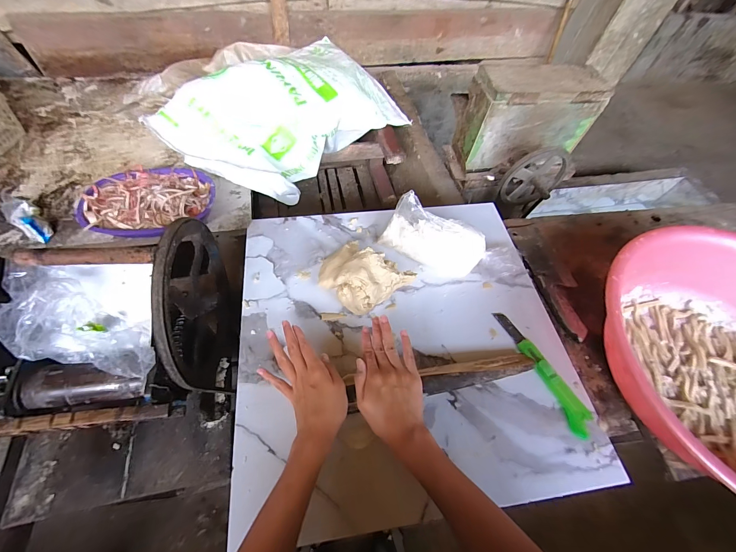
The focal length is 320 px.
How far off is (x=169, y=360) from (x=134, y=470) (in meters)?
0.339

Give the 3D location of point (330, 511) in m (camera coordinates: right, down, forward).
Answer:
(-0.044, 0.277, 0.375)

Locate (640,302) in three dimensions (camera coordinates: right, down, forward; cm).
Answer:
(47.4, 4.6, 56.1)

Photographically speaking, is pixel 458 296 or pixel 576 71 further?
pixel 576 71

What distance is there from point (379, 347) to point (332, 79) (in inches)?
32.55

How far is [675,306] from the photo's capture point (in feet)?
1.863

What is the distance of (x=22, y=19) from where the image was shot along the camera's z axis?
99.5 cm

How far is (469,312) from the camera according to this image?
0.529 meters

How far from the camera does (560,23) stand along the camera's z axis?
1.461m

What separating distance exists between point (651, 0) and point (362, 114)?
127.5cm

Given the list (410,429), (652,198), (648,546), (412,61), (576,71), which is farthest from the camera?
(652,198)

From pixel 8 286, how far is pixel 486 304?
665 millimetres

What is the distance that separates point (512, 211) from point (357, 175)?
58.3 centimetres

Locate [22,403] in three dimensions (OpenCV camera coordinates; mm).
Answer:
(-441, 163, 404)

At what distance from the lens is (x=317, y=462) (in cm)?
33.5

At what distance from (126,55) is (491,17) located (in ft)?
4.772

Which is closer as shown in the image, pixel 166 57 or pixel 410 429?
pixel 410 429

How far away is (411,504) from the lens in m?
0.382

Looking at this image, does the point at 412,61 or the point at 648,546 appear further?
the point at 412,61

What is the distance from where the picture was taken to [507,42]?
147.3 centimetres

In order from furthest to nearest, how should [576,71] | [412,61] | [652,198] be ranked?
[652,198] > [412,61] > [576,71]

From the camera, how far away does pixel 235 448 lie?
40.5cm

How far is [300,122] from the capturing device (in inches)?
35.19
